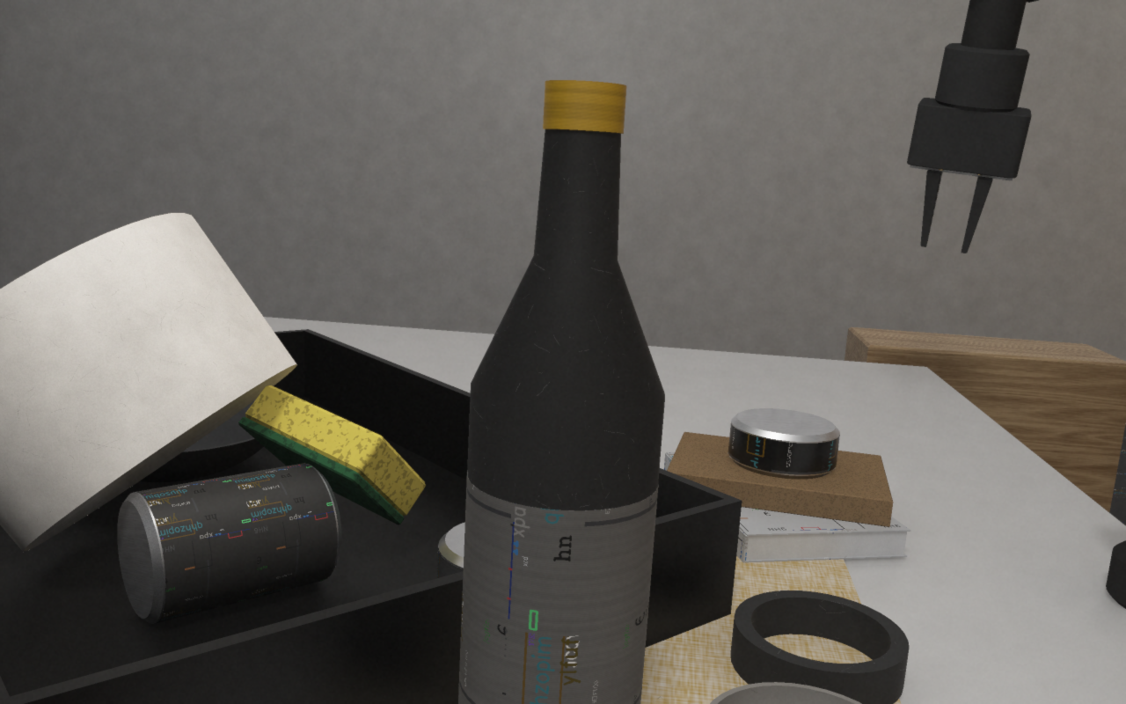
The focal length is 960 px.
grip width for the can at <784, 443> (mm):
82
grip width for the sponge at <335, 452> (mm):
35
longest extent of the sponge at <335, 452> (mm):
122
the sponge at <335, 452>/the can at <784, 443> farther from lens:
can
